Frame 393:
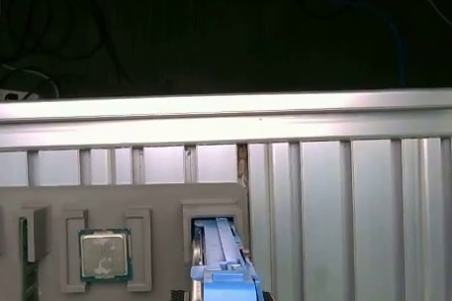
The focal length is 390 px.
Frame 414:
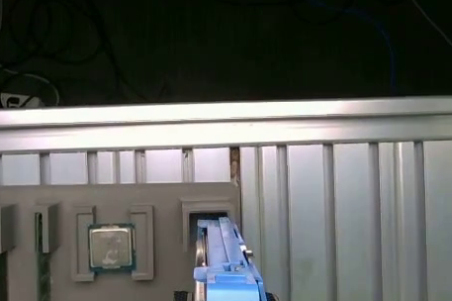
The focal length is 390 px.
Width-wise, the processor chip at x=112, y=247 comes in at 3.6 cm.
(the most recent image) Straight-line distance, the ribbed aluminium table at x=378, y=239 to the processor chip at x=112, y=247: 22.5 cm.
